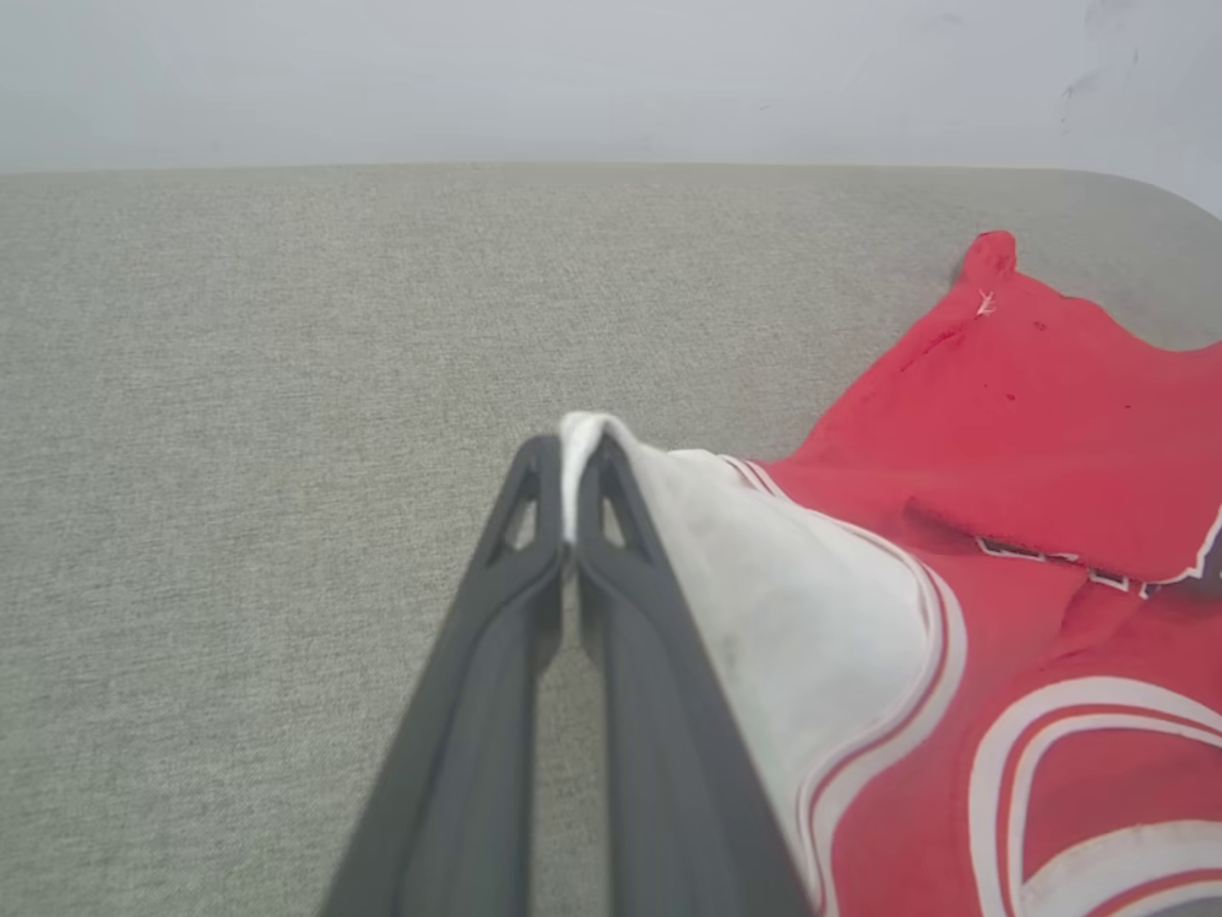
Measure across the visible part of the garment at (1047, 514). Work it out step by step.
Physical size: about 26.0 cm
Endpoints: (950, 294), (1215, 896)
Apparent size = sqrt((1215 - 950)^2 + (896 - 294)^2) = 658 px
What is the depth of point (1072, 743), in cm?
21.7
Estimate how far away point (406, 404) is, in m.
0.277
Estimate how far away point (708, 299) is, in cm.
35.4
